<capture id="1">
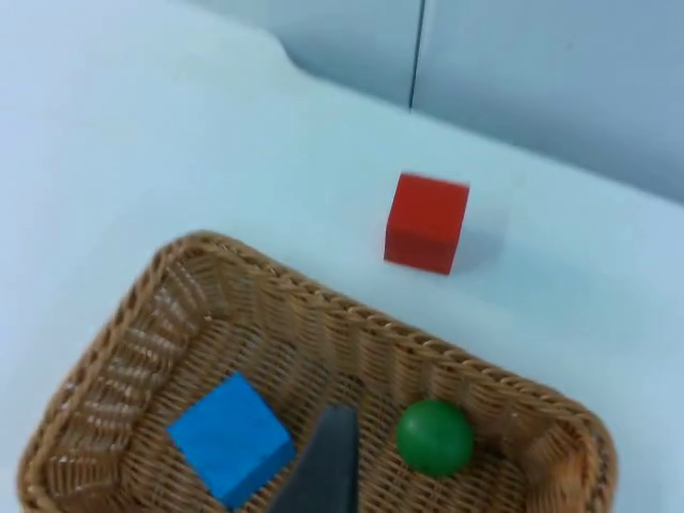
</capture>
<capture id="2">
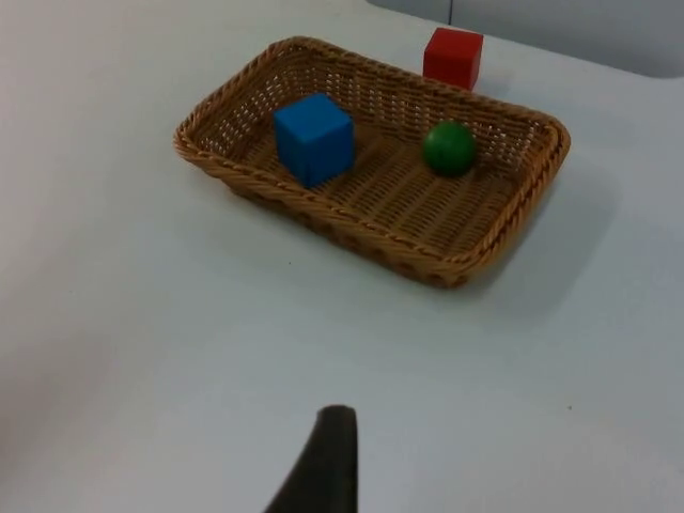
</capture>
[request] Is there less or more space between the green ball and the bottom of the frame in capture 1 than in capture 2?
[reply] Less.
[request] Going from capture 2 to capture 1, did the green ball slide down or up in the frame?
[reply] Down.
